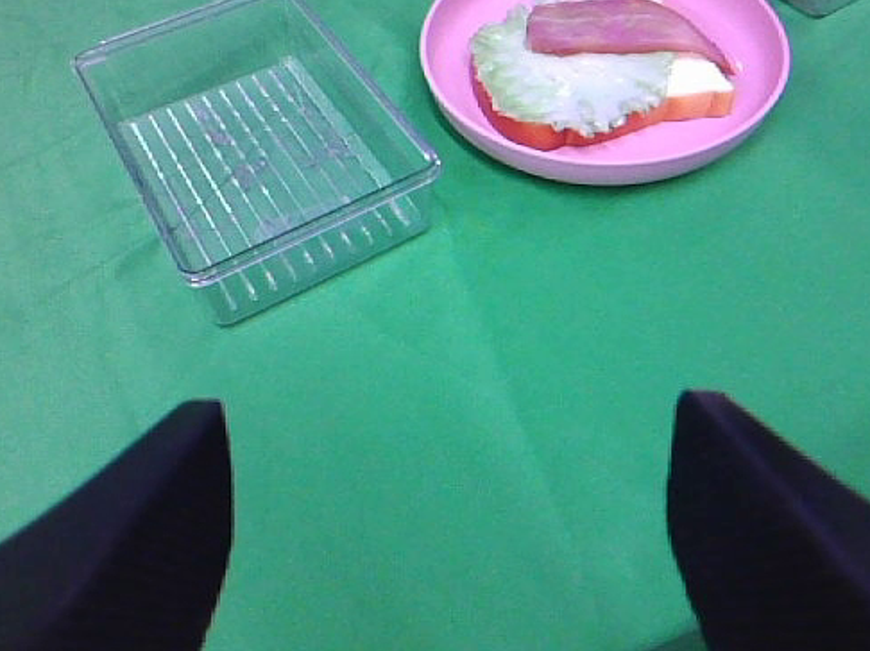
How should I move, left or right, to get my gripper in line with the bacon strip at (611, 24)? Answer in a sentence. With the gripper as reference, the bacon strip at (611, 24) sits to the right.
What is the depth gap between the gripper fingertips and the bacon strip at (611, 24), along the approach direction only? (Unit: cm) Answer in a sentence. In the gripper's forward direction, the gap from the tips to the bacon strip at (611, 24) measures 43cm.
